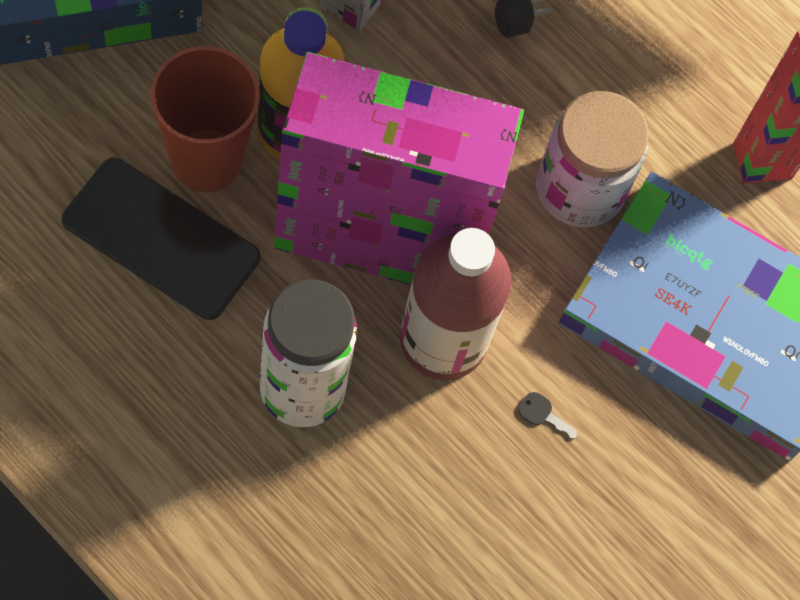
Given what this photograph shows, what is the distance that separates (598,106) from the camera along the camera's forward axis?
1.417 metres

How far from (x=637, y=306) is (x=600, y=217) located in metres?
0.080

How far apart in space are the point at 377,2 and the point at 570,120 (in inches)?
8.64

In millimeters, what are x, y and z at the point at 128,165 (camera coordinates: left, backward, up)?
(209, -1470, 104)

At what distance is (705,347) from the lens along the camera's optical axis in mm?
1433

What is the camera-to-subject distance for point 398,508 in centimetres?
139.9

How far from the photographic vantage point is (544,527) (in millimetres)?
1404

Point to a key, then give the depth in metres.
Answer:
[543,413], 1.432 metres

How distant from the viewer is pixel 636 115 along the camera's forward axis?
1.417 metres

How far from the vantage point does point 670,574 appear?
4.591ft

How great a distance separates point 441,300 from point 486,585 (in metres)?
0.220

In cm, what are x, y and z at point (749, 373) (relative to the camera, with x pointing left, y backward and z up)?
(-26.2, -142.9, -5.5)

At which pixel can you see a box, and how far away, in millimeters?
(386,167), 1286 millimeters

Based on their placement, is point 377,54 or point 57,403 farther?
point 377,54

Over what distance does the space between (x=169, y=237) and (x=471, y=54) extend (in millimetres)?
292

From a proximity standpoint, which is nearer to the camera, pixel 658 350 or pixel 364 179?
pixel 364 179

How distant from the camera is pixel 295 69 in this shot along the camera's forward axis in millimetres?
1373

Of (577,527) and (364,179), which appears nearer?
(364,179)

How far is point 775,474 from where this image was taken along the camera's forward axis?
1.435 metres
